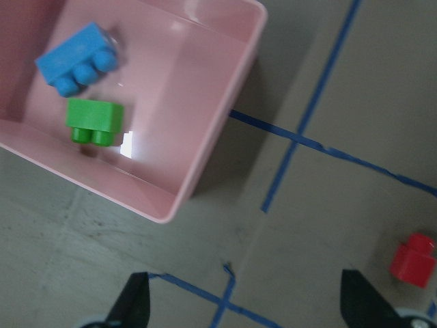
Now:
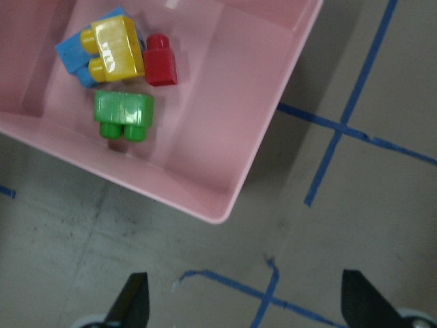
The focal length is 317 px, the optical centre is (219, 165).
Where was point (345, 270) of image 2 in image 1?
on the gripper
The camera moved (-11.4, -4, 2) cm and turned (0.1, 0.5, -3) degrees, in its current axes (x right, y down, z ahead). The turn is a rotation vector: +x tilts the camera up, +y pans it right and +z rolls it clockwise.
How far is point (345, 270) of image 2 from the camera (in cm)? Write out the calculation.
Match in image 1: it moves with the camera, so can't triangulate
Depth: about 39.7 cm
